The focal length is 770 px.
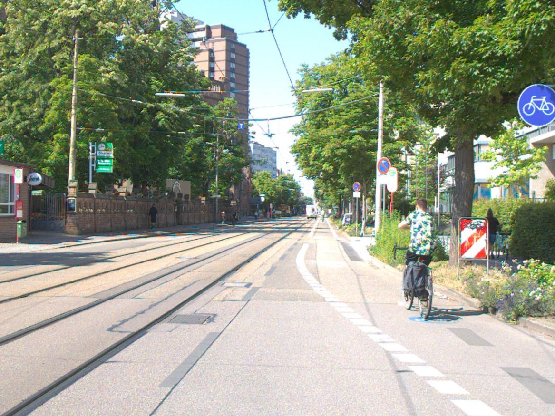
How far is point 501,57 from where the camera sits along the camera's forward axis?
1251 centimetres

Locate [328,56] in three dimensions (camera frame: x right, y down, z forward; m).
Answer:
(3.94, -11.22, 59.99)

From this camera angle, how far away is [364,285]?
16.3 meters

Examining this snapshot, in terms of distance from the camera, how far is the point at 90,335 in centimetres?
939

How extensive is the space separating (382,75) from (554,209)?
6.48 m

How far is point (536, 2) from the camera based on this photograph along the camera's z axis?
10.9m

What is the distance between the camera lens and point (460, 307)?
12.7 metres

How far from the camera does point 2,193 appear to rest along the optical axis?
35.5 m

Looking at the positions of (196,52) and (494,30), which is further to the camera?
(196,52)

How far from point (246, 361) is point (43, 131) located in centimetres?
4844

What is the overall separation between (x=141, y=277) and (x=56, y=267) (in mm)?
3892

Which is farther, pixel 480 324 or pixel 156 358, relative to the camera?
pixel 480 324

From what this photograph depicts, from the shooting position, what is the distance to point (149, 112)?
6725 cm

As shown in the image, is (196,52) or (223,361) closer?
(223,361)

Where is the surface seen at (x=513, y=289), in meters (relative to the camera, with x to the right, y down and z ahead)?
(3.58, 1.18, 11.86)

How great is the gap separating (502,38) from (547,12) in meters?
1.42

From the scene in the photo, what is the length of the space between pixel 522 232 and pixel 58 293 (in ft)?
54.7

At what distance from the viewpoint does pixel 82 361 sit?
7755 mm

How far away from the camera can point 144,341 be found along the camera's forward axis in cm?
889

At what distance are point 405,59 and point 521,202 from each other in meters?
12.4

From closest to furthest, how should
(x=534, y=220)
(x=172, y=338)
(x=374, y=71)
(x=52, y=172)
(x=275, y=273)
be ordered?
(x=172, y=338) → (x=374, y=71) → (x=275, y=273) → (x=534, y=220) → (x=52, y=172)

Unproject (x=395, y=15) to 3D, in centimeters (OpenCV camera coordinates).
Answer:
(216, -335, 1414)

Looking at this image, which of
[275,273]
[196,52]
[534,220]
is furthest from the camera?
[196,52]
